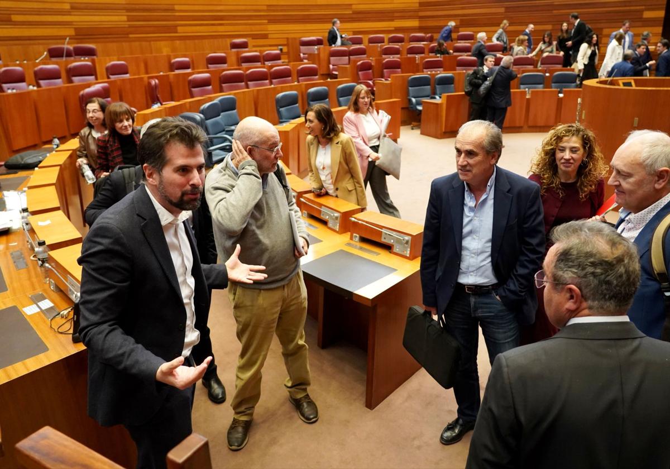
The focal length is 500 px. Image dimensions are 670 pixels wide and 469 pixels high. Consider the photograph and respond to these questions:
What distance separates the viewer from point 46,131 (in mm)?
6387

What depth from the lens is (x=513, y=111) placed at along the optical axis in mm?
8969

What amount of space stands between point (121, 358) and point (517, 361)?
985 millimetres

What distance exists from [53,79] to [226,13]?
603cm

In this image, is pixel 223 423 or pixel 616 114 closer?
pixel 223 423

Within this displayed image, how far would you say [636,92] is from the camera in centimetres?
521

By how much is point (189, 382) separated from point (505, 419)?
0.78 metres

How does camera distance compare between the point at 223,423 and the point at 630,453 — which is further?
the point at 223,423

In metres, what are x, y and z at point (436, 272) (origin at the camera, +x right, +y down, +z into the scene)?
(0.45, 0.17, 2.20)

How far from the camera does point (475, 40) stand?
46.4 feet

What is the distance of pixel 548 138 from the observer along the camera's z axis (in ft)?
7.94

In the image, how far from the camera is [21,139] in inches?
238

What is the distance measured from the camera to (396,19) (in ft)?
48.4

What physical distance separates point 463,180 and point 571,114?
808cm

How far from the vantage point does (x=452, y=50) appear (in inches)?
473

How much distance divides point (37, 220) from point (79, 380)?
124 cm

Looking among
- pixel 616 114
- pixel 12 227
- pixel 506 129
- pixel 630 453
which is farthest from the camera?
pixel 506 129

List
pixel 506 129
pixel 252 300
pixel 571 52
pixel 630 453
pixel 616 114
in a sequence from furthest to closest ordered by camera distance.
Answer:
pixel 571 52, pixel 506 129, pixel 616 114, pixel 252 300, pixel 630 453

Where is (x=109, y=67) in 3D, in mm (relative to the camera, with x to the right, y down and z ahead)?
(-3709, -2746, 8227)

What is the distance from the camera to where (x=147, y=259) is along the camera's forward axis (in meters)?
1.43

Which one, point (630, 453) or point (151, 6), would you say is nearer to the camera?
point (630, 453)

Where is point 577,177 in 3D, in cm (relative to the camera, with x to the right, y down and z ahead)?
(114, -27, 236)

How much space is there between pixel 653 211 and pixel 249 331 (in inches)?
65.1
